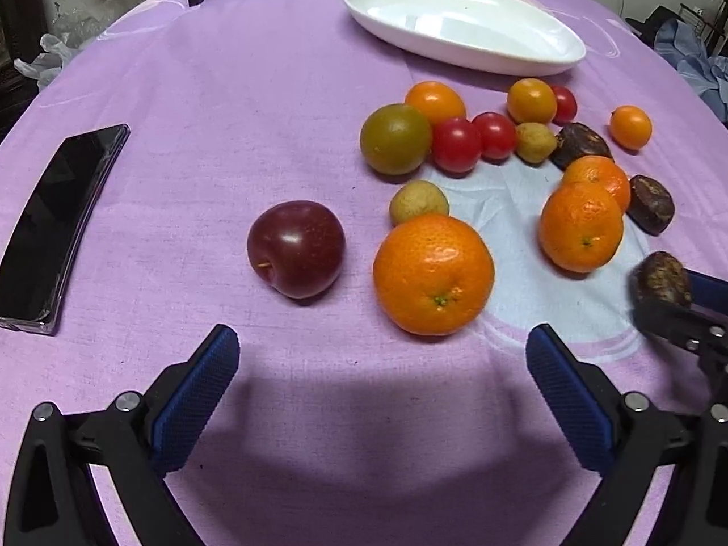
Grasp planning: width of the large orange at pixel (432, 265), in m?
0.043 m
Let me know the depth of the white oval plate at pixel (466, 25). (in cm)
33.4 cm
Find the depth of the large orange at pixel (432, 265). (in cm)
11.3 cm
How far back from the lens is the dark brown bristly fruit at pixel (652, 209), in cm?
17.2 cm
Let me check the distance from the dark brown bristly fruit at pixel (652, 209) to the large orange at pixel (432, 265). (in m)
0.169 m
